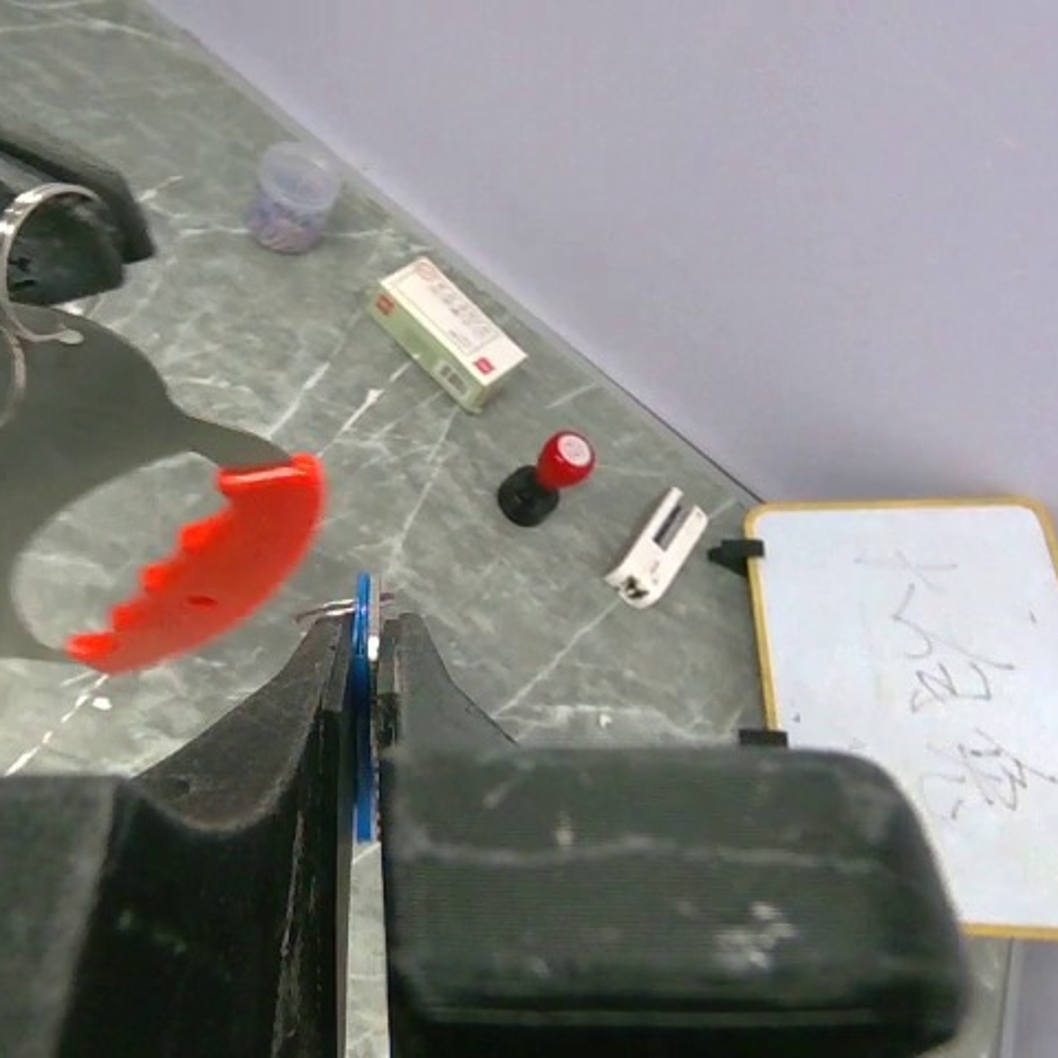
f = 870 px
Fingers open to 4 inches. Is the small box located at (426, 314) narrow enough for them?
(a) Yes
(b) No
(a)

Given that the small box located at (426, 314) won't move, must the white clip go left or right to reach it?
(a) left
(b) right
(a)

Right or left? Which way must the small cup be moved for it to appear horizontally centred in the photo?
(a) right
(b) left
(a)

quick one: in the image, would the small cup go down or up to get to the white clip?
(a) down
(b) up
(a)

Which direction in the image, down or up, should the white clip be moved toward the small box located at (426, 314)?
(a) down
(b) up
(b)

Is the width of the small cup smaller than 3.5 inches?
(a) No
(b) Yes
(b)

